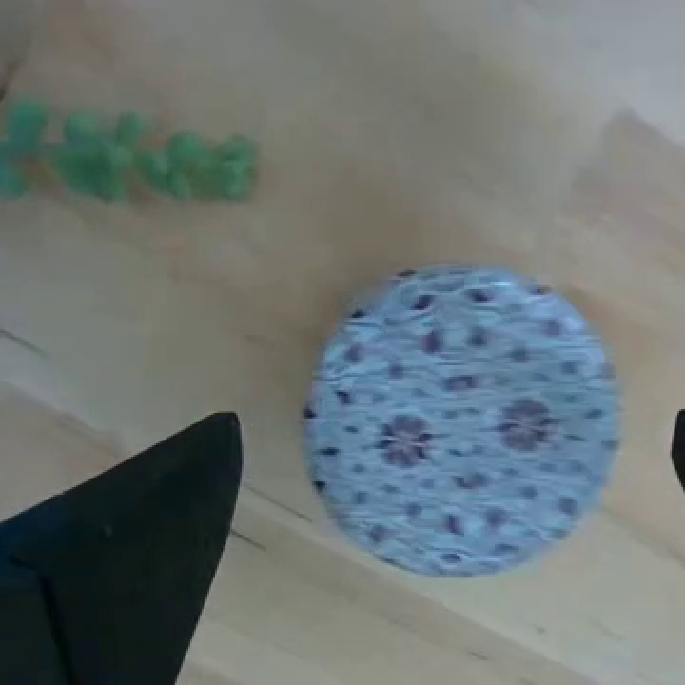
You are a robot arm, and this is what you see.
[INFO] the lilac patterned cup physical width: 5.9 cm.
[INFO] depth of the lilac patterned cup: 11.3 cm.
